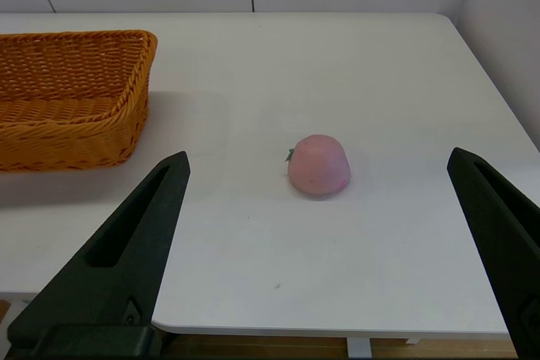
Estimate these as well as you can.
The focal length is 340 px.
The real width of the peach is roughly 2.4 inches.
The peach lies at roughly 12.5 inches from the camera.
